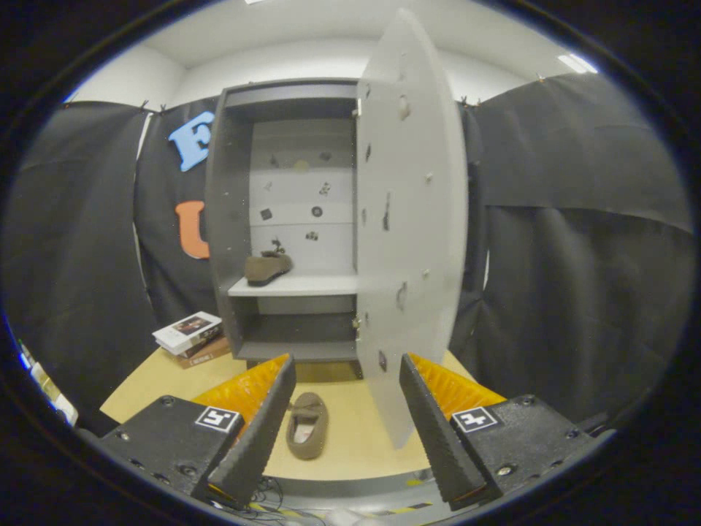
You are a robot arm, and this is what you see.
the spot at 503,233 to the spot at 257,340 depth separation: 370 millimeters
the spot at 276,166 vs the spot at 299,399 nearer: the spot at 299,399
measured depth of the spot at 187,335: 625 millimeters
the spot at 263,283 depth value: 593 millimeters
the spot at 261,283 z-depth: 591 millimeters
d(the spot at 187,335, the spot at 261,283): 396 millimeters
